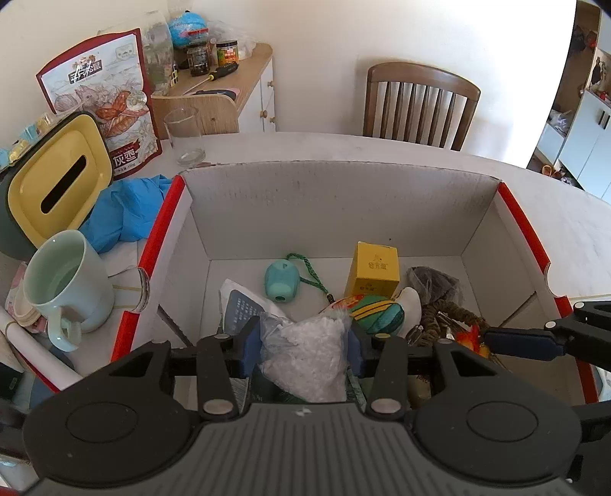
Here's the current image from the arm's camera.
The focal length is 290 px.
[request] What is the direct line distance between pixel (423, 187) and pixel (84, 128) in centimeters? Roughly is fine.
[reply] 40 cm
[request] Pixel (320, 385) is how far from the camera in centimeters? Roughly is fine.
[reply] 12 cm
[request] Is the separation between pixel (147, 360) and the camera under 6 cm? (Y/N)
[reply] N
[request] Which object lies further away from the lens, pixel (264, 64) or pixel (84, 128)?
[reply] pixel (264, 64)
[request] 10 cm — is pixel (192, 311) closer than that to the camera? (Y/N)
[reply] N
